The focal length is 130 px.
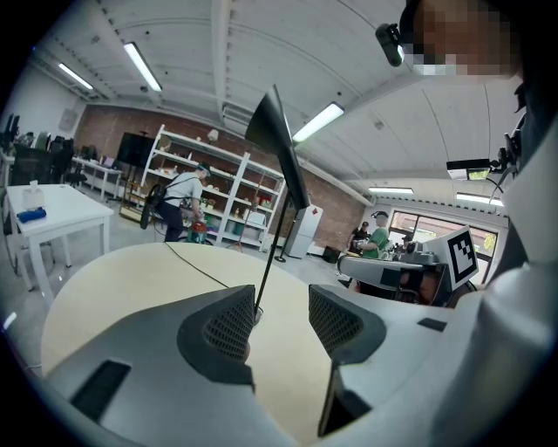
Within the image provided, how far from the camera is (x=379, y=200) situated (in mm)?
4111

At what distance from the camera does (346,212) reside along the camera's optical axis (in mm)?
4495

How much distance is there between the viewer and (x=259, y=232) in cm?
348.1

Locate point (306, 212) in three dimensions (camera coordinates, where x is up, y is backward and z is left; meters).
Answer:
(0.284, -3.289, -0.659)

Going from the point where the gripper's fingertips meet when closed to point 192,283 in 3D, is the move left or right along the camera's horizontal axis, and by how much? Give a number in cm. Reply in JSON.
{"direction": "left", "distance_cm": 34.1}

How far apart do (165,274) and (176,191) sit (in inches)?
56.65

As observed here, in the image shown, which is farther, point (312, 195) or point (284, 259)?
point (312, 195)

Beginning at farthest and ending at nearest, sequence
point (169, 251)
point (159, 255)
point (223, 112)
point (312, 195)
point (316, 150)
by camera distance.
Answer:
point (312, 195), point (316, 150), point (223, 112), point (169, 251), point (159, 255)

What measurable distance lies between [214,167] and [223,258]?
2.975 meters

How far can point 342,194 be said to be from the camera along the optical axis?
14.068 ft

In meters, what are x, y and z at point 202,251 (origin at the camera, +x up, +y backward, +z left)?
(-0.158, -0.689, 0.451)

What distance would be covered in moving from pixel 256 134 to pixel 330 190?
14.131ft

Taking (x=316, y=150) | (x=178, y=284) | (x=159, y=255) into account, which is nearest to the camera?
(x=178, y=284)

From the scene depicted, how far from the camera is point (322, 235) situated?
431.5 centimetres

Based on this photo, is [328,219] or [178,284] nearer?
[178,284]

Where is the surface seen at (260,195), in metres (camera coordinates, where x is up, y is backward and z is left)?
(0.733, -3.288, 0.520)

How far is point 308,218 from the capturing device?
333.6 cm

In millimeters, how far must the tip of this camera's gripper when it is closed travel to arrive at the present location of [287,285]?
606

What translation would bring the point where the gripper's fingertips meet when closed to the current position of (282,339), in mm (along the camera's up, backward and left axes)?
(-298, -214, 1)

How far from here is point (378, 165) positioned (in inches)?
96.97

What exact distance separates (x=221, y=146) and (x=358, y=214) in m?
5.165

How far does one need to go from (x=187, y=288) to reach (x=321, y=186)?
418.1cm

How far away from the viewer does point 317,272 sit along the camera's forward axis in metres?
2.992

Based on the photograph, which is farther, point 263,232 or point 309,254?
point 309,254

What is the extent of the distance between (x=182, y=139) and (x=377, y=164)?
4252 mm

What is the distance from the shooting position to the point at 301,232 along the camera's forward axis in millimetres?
3357

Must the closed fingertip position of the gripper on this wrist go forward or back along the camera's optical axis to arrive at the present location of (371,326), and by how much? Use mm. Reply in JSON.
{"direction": "back", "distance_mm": 79}
